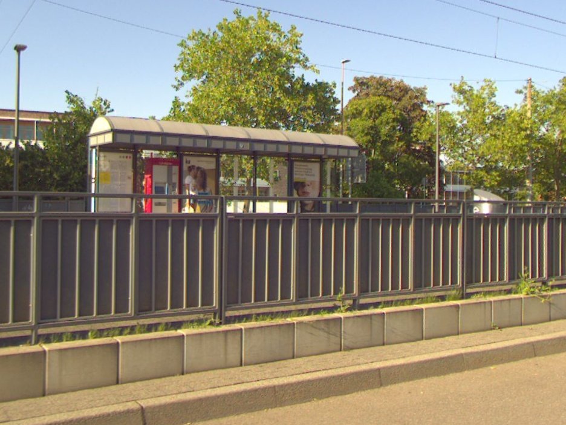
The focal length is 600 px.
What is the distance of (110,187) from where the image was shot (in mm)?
16118

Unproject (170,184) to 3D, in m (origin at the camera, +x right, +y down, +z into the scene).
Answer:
(-3.24, -0.77, 16.83)

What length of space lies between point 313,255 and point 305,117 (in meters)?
29.2

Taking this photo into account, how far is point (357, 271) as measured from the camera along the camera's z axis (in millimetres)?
5467

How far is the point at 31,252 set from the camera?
12.2ft

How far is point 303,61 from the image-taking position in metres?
36.0

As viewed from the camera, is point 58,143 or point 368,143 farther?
point 368,143

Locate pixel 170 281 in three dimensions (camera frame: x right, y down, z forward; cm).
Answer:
(-84, 50, 440)

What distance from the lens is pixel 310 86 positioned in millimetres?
37393

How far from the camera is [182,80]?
33348mm

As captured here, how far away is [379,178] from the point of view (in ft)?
143

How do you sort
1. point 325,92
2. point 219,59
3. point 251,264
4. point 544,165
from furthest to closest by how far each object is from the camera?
point 544,165 → point 325,92 → point 219,59 → point 251,264

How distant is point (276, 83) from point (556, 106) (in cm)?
3151

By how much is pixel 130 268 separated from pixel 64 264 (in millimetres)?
471

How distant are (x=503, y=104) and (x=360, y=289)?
49.0 meters

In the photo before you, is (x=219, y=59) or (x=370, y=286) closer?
(x=370, y=286)

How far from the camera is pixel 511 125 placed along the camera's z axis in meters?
48.7

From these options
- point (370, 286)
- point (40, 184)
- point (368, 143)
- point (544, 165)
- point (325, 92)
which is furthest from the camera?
point (544, 165)

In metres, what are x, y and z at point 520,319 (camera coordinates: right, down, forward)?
(2.46, 1.08, 6.75)

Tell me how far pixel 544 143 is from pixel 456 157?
1198 centimetres

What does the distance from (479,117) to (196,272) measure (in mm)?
46503

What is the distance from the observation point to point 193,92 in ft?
111

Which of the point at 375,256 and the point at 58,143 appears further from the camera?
the point at 58,143
